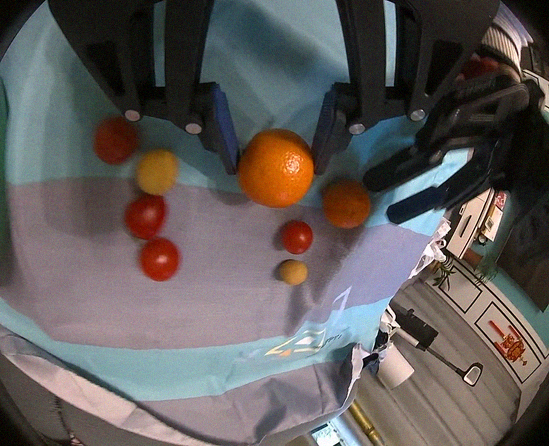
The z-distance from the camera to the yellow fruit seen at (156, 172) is ten centimetres.
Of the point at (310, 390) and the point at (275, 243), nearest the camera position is the point at (275, 243).
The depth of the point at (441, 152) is eight centimetres.
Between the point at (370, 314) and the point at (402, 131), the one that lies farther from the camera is the point at (370, 314).
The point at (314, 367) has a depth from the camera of forty-four centimetres.
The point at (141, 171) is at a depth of ten centimetres.
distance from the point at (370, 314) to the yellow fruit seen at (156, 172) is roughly forty-eight centimetres
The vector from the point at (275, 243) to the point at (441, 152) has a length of fifteen centimetres.
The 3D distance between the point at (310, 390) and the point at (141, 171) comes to fifty-four centimetres.
